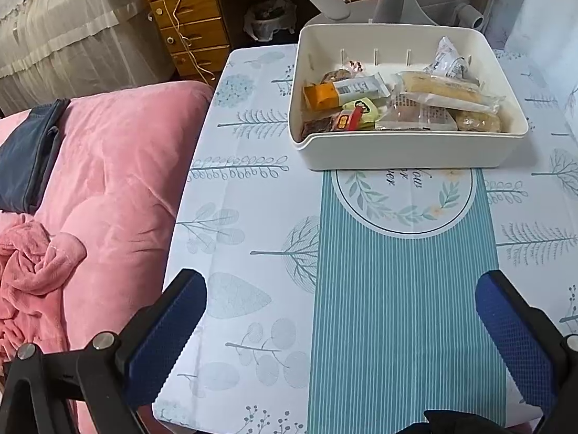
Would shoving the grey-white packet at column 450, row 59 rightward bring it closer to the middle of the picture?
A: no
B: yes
A
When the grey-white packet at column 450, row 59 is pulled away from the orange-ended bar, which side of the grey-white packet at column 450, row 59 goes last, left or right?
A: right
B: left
B
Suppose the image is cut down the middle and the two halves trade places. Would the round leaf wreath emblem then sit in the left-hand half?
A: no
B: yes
B
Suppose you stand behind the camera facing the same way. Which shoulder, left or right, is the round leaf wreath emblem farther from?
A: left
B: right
A
